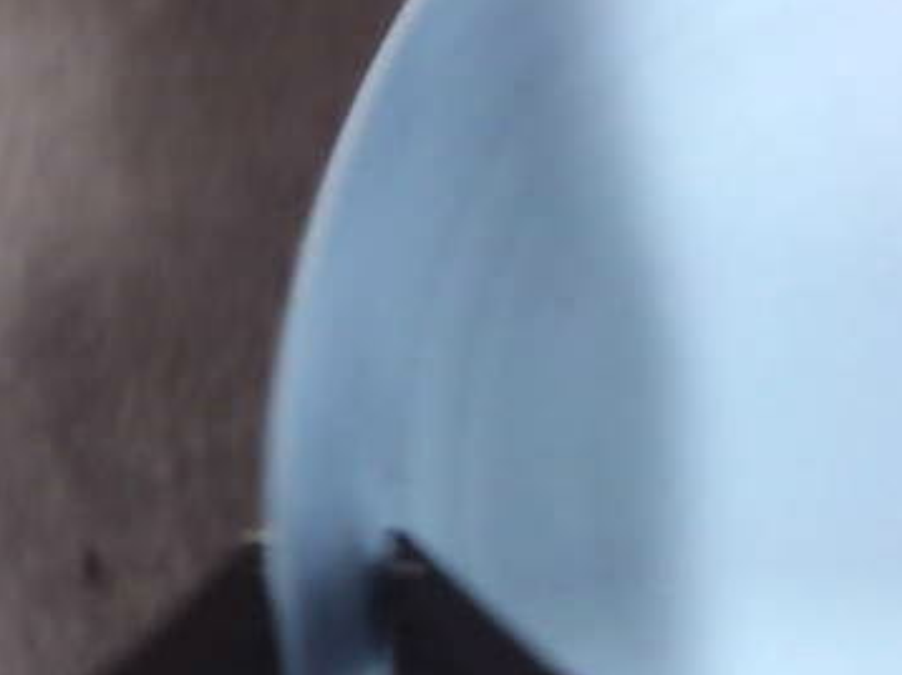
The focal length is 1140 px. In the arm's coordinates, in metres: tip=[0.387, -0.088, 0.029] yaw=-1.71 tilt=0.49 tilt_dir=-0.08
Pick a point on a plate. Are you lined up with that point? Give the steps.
Plate: pixel (716, 290)
Spot straight below the gripper: (331, 570)
Gap right in the picture ≈ 0.051 m
Gap up in the picture ≈ 0.034 m
Picture right, in the arm's axes = (cos(yaw), sin(yaw)) = (cos(-1.71), sin(-1.71)) = (-0.139, -0.990)
Picture up, in the arm's axes = (-sin(yaw), cos(yaw)) = (0.990, -0.139)
Move = gap right × picture right + gap up × picture up = 0.051 × (-0.139, -0.990) + 0.034 × (0.990, -0.139) = (0.027, -0.055) m
New position = tip + move = (0.387, -0.088) + (0.027, -0.055) = (0.414, -0.143) m
Distance to move = √(0.027² + (-0.055)²) = 0.061 m
Lined up (within 0.02 m)? 0.061 ≥ 0.02, so no
